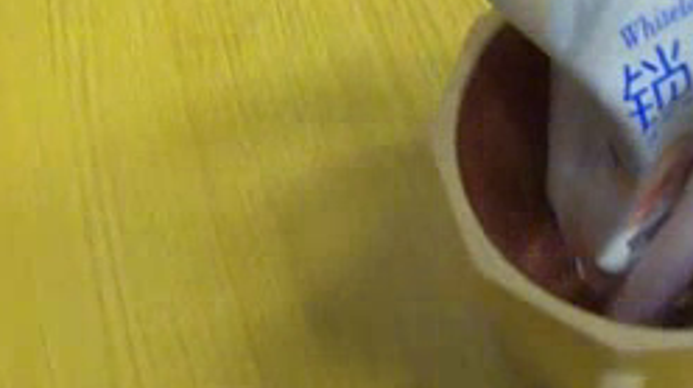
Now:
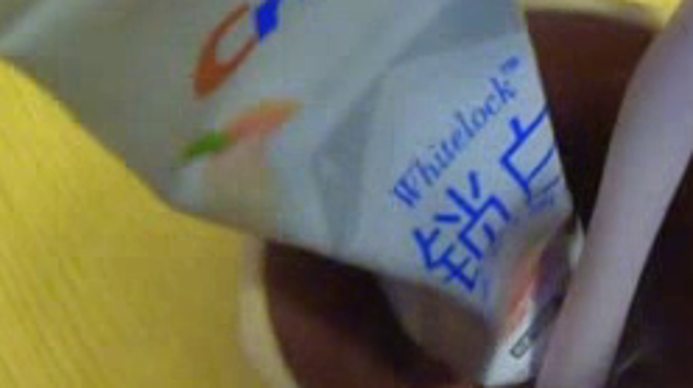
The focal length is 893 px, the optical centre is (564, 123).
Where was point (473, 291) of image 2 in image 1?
moved
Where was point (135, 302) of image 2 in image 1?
hidden
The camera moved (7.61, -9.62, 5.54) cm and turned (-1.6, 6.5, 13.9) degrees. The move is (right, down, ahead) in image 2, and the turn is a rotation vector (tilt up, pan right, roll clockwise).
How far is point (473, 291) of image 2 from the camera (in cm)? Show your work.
Match in image 1: it moved, so can't triangulate
Depth by eye ~ 11.1 cm
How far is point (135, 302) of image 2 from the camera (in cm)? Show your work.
Match in image 1: hidden, so can't triangulate
Depth by eye ~ 21.5 cm
